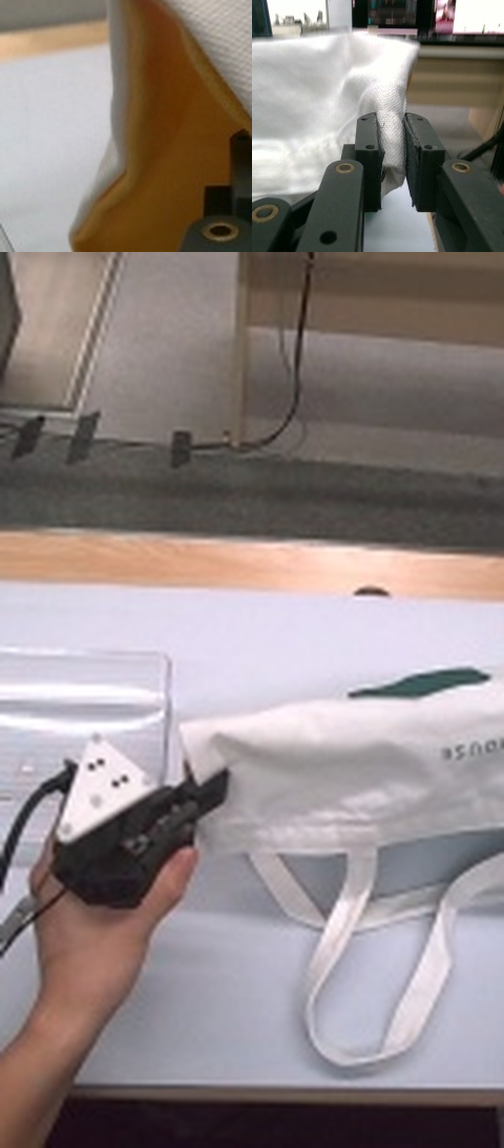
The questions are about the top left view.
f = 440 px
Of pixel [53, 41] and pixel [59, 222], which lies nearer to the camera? pixel [59, 222]
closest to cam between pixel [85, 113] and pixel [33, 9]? pixel [85, 113]
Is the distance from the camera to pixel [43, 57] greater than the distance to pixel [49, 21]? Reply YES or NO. NO
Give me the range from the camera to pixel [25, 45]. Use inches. 18.6
